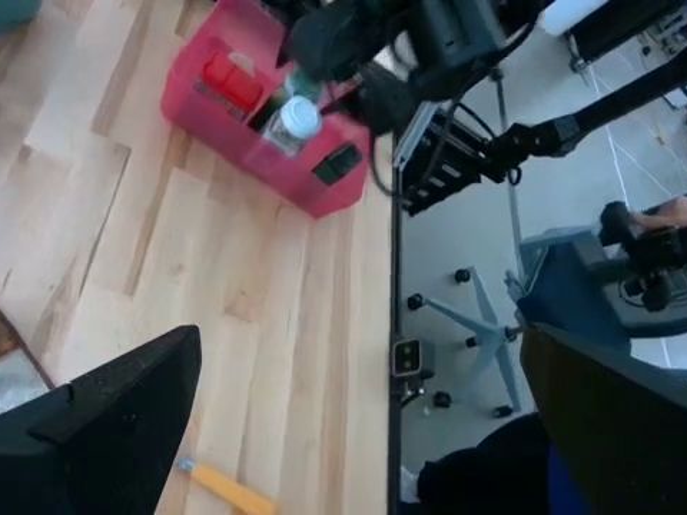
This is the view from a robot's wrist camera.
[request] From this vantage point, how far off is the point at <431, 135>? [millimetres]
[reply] 834 mm
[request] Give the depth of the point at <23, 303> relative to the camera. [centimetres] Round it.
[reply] 36 cm
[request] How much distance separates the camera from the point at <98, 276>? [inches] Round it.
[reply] 16 in
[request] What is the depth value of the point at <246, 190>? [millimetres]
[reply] 544 mm
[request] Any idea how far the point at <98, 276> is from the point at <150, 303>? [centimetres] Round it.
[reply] 5 cm
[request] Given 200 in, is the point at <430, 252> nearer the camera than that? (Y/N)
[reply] Y
